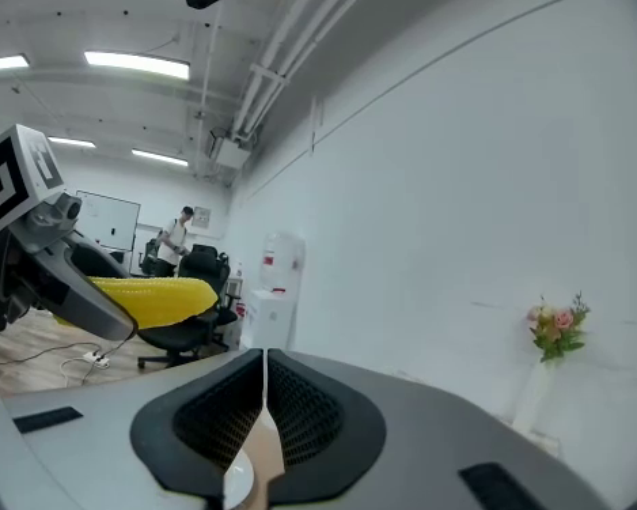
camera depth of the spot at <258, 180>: 289.1 centimetres
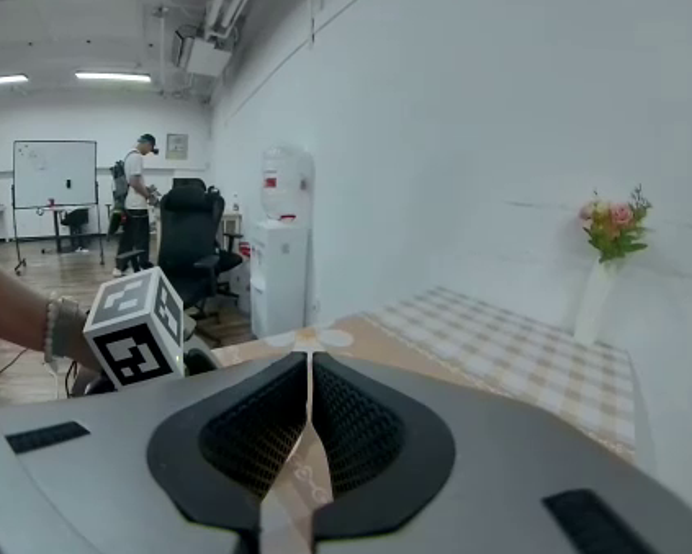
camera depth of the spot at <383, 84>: 86.5 centimetres
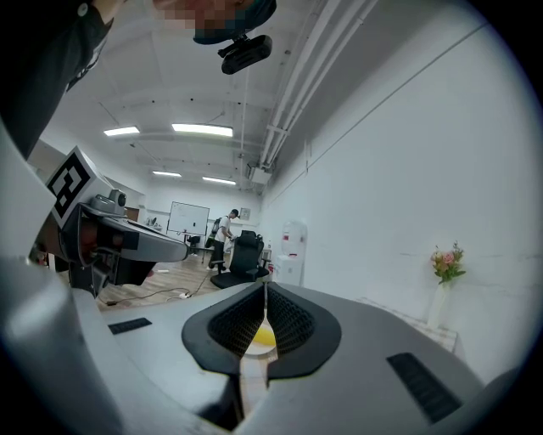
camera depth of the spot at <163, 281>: 181.1 centimetres
